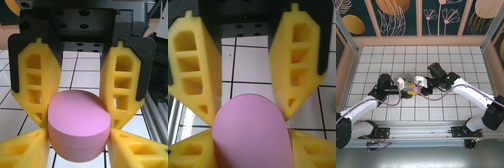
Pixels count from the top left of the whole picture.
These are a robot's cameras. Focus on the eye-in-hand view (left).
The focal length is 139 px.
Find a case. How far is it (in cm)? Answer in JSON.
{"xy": [78, 119], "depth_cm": 8.2}
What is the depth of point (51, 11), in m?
0.09
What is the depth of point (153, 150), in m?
0.06
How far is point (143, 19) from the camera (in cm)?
8.0
